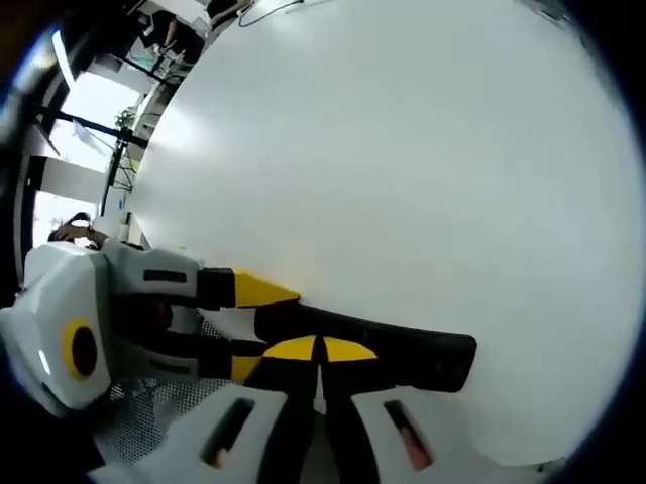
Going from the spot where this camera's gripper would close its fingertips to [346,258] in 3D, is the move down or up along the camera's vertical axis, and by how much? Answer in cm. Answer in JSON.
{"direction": "up", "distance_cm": 4.5}

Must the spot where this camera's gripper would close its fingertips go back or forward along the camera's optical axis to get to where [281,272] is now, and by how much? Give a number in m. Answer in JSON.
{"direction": "forward", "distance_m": 0.035}

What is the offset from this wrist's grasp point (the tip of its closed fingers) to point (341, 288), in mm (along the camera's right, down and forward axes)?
(2, -25, 12)

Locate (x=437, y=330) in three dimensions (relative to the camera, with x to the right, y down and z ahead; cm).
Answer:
(7.0, 5.3, 10.8)

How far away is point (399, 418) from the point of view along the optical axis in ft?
0.158

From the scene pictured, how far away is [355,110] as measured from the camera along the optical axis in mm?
149

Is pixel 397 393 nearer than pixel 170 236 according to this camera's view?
Yes

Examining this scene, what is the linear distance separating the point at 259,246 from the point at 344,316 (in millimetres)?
92

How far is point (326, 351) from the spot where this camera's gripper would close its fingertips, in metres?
0.037

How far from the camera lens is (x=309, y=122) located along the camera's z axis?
0.169m

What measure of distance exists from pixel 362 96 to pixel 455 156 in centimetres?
9.3

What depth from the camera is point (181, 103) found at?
385mm

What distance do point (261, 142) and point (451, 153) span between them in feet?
0.562

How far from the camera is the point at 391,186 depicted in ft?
0.432

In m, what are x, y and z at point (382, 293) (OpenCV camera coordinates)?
(0.038, 0.032, 0.127)

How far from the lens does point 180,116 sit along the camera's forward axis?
0.355 meters

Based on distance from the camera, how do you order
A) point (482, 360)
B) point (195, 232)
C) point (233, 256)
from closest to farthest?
1. point (482, 360)
2. point (233, 256)
3. point (195, 232)

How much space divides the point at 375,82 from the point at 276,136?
10.8 centimetres

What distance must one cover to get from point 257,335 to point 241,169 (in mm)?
159

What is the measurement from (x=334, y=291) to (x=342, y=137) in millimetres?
116

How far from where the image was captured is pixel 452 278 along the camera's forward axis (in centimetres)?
10.8

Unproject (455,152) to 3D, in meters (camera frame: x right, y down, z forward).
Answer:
(0.090, -0.060, 0.113)

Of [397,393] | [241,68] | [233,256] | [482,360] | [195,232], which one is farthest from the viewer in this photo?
[241,68]

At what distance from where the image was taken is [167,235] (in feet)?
0.903

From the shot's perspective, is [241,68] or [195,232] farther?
[241,68]

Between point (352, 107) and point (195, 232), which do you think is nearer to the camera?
point (352, 107)

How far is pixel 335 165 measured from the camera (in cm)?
15.2
